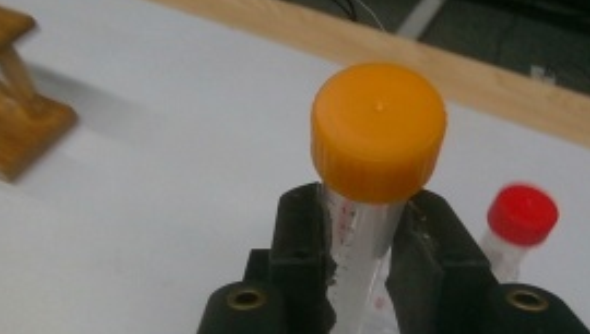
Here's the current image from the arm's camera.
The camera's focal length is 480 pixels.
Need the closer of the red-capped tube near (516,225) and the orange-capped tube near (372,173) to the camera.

The orange-capped tube is the nearer one.

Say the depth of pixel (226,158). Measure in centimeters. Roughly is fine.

Around 34 cm.

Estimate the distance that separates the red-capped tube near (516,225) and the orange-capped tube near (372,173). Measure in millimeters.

Roughly 115 mm in a straight line.

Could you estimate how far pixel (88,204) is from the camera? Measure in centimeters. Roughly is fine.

Roughly 31 cm from the viewpoint.

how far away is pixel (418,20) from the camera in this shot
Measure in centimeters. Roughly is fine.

155 cm.

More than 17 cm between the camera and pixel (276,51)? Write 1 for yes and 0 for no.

1

